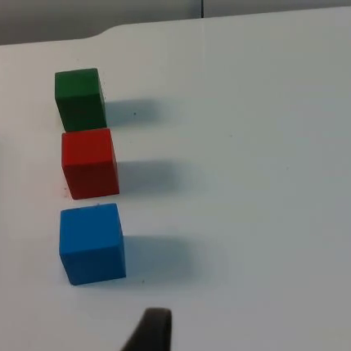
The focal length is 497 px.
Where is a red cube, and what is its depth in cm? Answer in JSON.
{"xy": [91, 173], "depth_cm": 48.6}
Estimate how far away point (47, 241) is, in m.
0.479
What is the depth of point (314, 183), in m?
0.515
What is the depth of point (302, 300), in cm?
42.7
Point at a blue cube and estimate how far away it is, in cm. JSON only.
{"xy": [93, 243], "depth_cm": 41.1}
